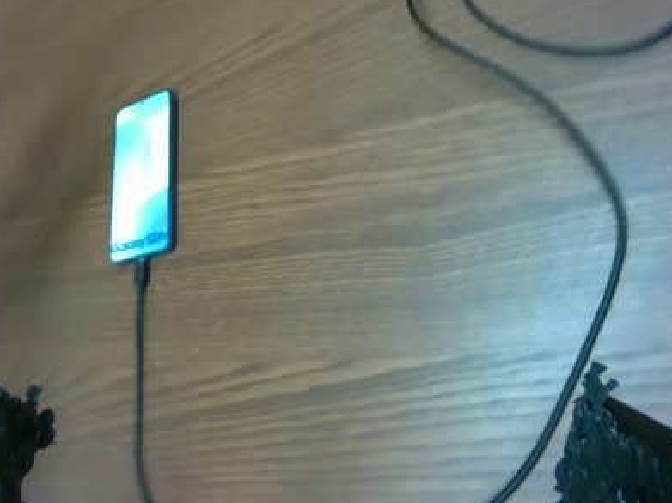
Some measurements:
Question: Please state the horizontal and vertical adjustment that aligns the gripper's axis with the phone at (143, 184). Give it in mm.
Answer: Move the gripper 150 millimeters left and 115 millimeters down.

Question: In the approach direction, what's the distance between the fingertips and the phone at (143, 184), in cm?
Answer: 40.3 centimeters more.

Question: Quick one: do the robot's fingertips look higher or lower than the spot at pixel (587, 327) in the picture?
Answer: The robot's fingertips are lower in the picture.

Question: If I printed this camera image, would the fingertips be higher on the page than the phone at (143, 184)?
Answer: No.

